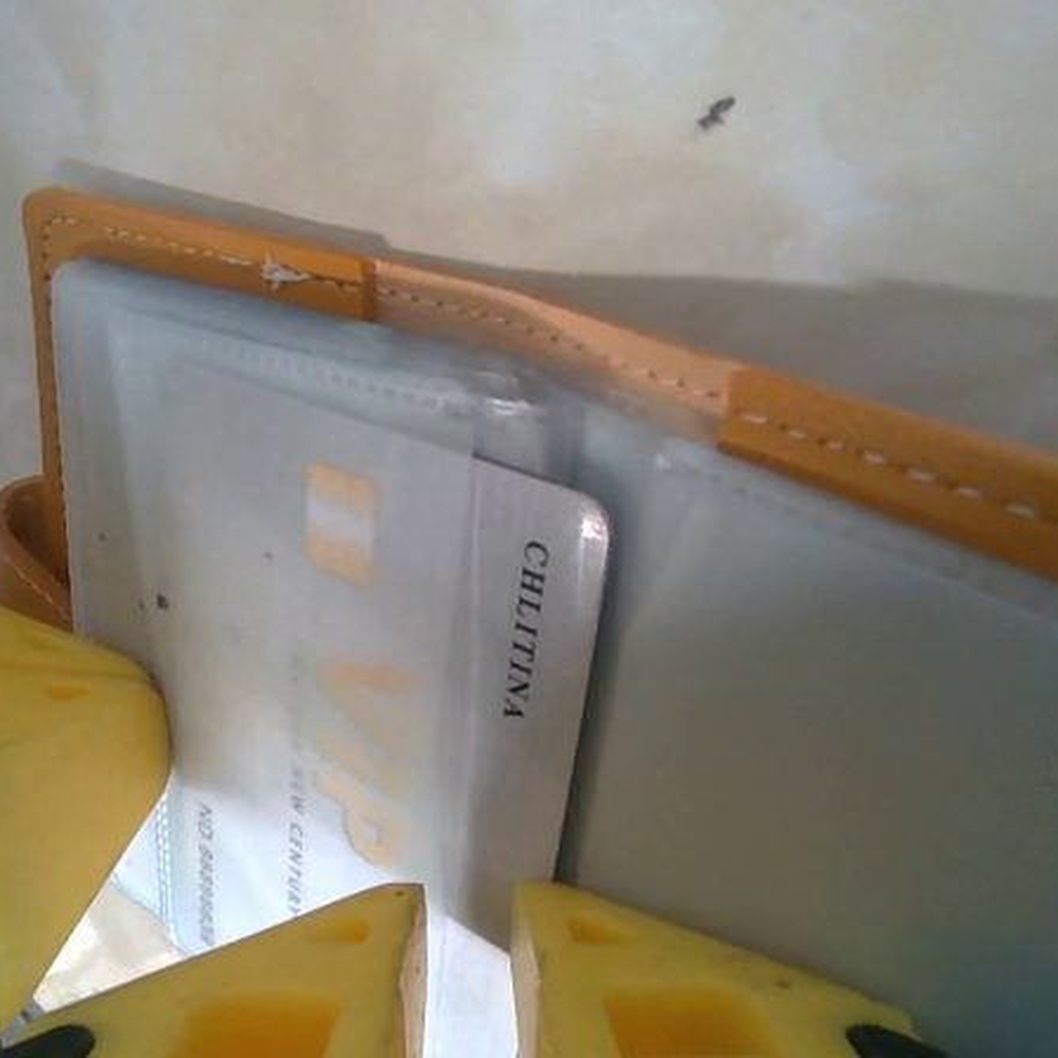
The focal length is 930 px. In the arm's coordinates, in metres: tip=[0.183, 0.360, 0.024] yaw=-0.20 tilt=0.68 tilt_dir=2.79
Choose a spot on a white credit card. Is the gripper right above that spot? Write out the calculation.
White credit card: at (397, 686)
Going straight down, the gripper lands at: (483, 919)
Error right in the picture ≈ -0.010 m
Error up in the picture ≈ 0.024 m
Picture right, in the arm's axes = (cos(yaw), sin(yaw)) = (cos(-0.20), sin(-0.20)) = (0.980, -0.199)
Picture up, in the arm's axes = (-sin(yaw), cos(yaw)) = (0.199, 0.980)
Move = error right * picture right + error up * picture up = -0.010 * (0.980, -0.199) + 0.024 * (0.199, 0.980) = (-0.005, 0.026) m
Target = tip + move = (0.183, 0.360) + (-0.005, 0.026) = (0.178, 0.386) m
Distance to move = sqrt((-0.005)^2 + 0.026^2) = 0.026 m
Lined up (within 0.02 m)? 0.026 >= 0.02, so no
